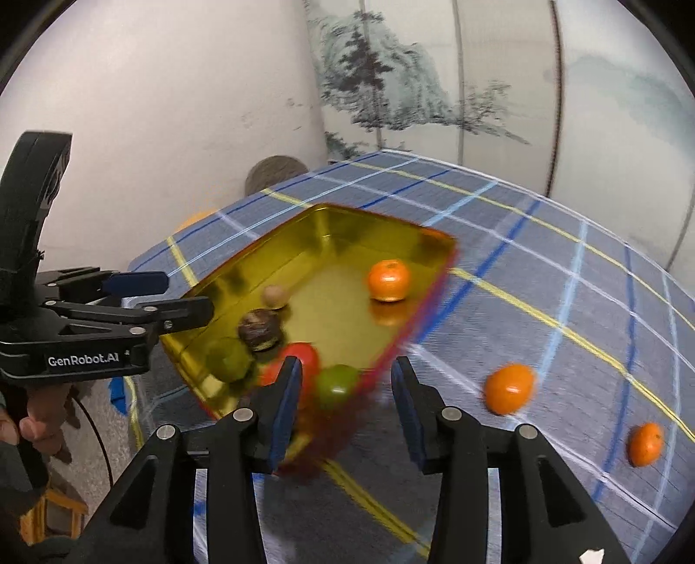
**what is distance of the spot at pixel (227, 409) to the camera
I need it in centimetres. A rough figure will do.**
18

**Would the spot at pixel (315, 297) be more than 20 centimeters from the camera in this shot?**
Yes.

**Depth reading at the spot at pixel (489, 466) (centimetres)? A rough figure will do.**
6

